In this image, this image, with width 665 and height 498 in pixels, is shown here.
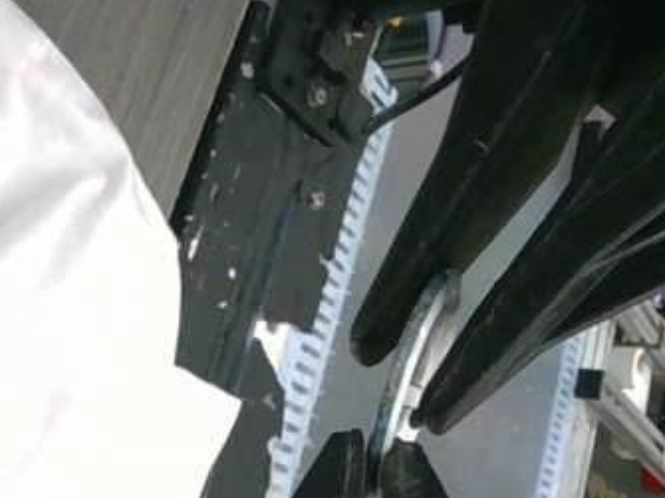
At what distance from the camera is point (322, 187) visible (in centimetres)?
48.7

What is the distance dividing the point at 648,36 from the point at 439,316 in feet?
0.196

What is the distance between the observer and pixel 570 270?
13.1 cm

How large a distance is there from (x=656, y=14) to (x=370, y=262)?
0.386 m

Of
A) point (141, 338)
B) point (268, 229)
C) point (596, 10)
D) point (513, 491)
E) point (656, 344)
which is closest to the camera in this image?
point (596, 10)

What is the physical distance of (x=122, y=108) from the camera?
38.1 centimetres

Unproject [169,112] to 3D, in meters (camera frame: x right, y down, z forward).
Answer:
(-0.073, -0.061, 0.403)

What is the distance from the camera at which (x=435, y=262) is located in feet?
0.467

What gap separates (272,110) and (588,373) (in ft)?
1.689

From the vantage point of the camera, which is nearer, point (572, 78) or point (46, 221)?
point (572, 78)

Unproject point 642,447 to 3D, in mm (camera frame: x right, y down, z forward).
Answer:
(370, 236, 983)

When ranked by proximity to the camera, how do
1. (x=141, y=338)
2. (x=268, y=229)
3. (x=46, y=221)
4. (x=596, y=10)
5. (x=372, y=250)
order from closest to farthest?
(x=596, y=10) → (x=46, y=221) → (x=141, y=338) → (x=268, y=229) → (x=372, y=250)

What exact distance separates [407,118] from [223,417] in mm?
245

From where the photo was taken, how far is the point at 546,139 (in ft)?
0.476

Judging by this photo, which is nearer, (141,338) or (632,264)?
(632,264)

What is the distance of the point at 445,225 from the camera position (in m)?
0.139

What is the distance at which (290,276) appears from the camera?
0.465 meters

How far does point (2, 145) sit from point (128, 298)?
0.247 feet

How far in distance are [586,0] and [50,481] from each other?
11.28 inches

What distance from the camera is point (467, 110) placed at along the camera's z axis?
13.6 centimetres

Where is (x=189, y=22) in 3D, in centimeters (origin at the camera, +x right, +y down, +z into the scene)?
(-6.5, -10.3, 41.3)

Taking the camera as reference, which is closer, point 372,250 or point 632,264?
point 632,264

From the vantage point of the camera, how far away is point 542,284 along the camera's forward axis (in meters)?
0.133
